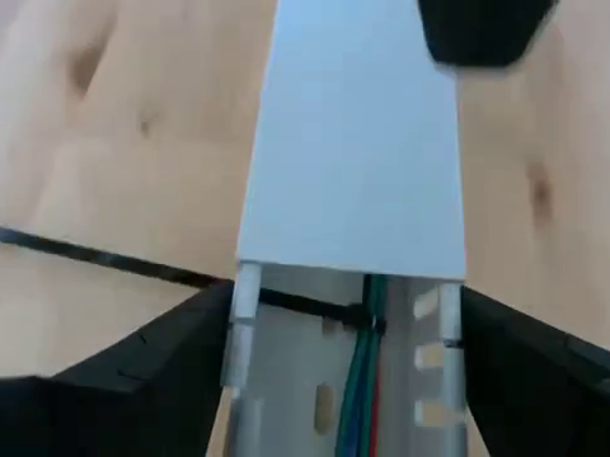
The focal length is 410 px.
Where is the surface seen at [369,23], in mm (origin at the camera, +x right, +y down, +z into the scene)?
(17, -56, 111)

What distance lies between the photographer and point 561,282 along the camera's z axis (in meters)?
0.157

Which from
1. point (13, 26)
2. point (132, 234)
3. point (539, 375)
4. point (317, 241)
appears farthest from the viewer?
point (13, 26)

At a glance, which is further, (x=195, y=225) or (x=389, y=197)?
(x=195, y=225)

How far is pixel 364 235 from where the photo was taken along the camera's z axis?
9.4 centimetres

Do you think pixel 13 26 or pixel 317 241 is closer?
pixel 317 241

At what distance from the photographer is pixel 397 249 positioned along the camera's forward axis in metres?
0.093

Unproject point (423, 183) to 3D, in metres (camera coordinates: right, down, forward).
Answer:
(0.028, -0.011, 0.098)

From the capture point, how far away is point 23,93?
0.182 meters

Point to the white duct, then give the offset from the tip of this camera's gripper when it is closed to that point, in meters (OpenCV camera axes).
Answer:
(356, 165), offset (0.002, -0.035, -0.010)

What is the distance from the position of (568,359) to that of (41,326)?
0.516 ft

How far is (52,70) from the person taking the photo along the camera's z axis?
7.40 inches

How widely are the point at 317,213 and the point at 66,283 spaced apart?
0.356ft

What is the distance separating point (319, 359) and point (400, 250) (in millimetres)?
47

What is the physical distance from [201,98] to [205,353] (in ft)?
0.444

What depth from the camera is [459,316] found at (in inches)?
3.63

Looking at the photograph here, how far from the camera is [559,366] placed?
65 mm

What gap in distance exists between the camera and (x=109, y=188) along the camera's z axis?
0.544ft

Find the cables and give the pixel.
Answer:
(365, 368)
